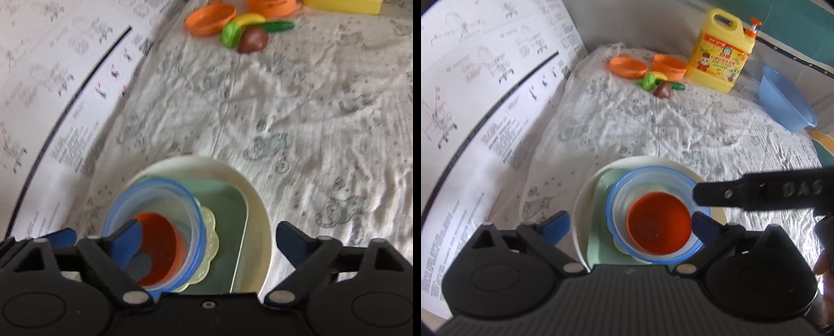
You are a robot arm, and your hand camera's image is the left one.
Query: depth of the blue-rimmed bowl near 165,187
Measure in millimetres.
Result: 215
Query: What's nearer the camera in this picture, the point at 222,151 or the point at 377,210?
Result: point at 377,210
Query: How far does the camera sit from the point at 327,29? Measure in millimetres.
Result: 303
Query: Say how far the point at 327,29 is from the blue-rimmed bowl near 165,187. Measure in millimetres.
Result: 327
